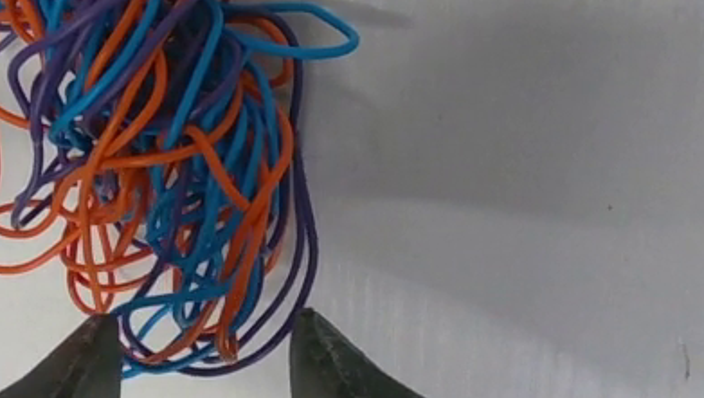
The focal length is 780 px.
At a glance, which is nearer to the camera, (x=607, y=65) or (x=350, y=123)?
(x=607, y=65)

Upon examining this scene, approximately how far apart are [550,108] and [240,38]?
5.7 centimetres

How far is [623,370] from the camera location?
0.16 m

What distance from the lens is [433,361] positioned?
0.571ft

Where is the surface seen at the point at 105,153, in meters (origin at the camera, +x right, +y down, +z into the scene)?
(-0.043, -0.008, 0.131)

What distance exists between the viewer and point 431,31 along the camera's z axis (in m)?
0.15

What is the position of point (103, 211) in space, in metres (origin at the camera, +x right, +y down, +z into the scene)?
(-0.048, 0.002, 0.144)

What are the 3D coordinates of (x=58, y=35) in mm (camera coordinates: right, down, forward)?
(-50, -28, 127)

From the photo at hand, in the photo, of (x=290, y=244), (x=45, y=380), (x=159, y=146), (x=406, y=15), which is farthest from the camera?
(x=290, y=244)

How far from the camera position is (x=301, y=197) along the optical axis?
0.565 ft

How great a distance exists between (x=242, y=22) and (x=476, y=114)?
5.1cm

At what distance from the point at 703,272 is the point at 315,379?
0.254ft

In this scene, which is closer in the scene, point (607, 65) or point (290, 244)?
point (607, 65)

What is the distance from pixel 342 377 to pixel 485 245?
0.07 meters

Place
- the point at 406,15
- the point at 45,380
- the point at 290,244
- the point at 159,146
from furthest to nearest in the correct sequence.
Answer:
the point at 290,244
the point at 406,15
the point at 159,146
the point at 45,380

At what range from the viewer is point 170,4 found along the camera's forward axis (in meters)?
0.13

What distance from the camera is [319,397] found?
105mm

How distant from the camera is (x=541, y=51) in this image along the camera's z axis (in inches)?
5.79

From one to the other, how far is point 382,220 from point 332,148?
0.061ft

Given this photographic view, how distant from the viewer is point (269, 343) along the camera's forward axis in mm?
186

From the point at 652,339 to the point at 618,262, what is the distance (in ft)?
0.05

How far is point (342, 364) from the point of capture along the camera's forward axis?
0.11m

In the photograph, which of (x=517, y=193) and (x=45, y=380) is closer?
(x=45, y=380)
